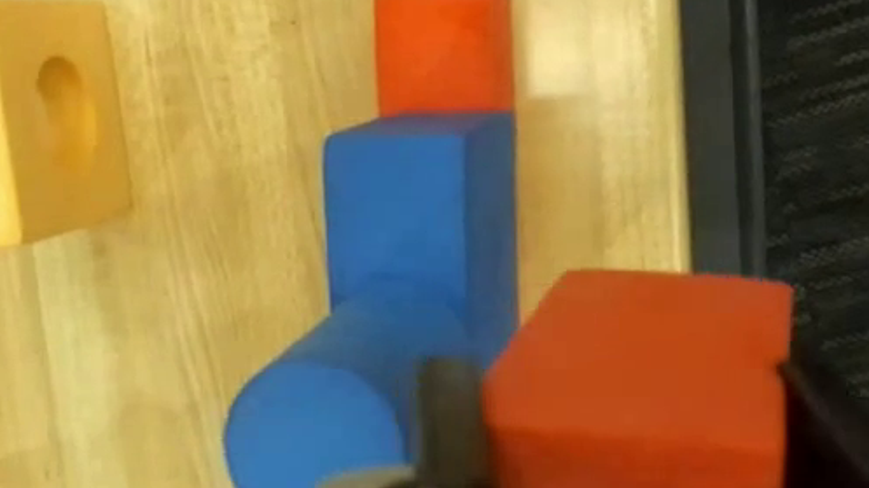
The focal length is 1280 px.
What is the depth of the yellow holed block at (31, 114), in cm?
39.3
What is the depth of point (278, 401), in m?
0.252
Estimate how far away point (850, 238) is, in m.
1.375
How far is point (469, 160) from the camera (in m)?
0.319
